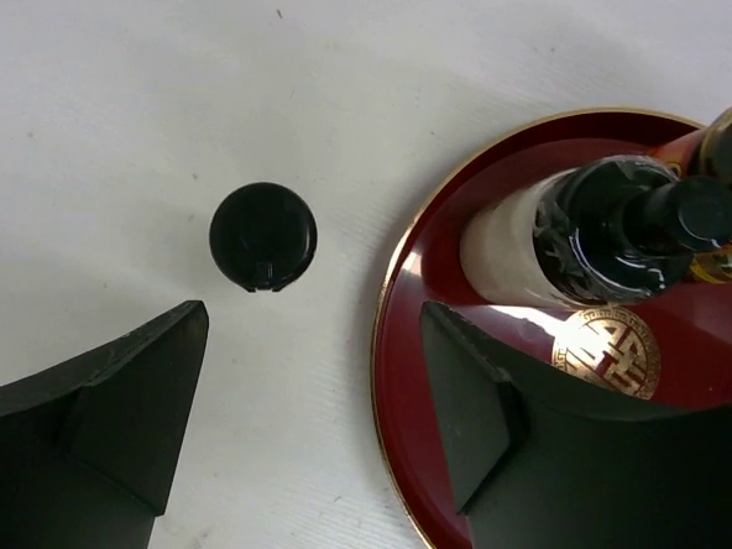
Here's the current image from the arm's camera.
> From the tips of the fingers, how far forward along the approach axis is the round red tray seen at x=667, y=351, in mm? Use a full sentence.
The round red tray seen at x=667, y=351 lies ahead of the gripper tips, along the gripper axis, by 62mm.
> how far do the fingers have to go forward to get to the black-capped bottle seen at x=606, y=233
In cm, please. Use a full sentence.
The black-capped bottle seen at x=606, y=233 lies ahead of the gripper tips, along the gripper axis, by 3.9cm.
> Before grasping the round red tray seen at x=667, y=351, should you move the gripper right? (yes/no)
yes
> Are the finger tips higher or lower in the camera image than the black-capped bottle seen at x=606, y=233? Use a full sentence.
In the camera image, the finger tips appear lower than the black-capped bottle seen at x=606, y=233.
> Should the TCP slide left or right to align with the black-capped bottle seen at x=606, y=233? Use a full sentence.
Horizontally, the black-capped bottle seen at x=606, y=233 is offset from the gripper to the right.
